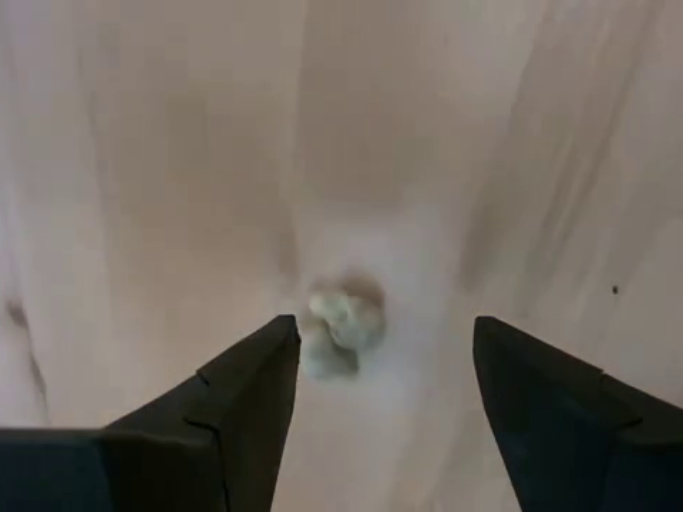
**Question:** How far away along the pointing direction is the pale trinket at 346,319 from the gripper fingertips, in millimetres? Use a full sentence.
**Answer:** Measured along the approach axis, the fingertips are short of the pale trinket at 346,319 by 13 millimetres.

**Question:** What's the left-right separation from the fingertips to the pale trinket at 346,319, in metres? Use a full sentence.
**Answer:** With respect to the gripper tips, the lateral displacement of the pale trinket at 346,319 is 0.011 metres left.

